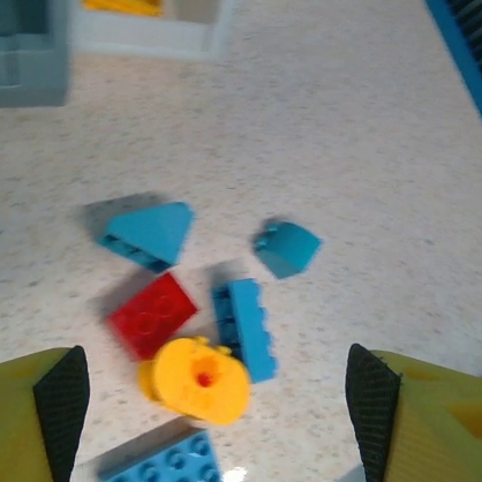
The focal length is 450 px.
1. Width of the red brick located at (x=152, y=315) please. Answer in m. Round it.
Close to 0.03m.
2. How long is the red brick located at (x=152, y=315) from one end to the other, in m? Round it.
Roughly 0.05m.
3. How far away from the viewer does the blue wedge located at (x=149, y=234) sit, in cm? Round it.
Close to 27cm.
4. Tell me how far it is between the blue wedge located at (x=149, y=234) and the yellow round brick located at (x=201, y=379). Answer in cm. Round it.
They're about 9cm apart.
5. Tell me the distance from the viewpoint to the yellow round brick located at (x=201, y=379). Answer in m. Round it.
About 0.26m from the camera.
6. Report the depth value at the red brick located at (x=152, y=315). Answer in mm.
Close to 267mm.
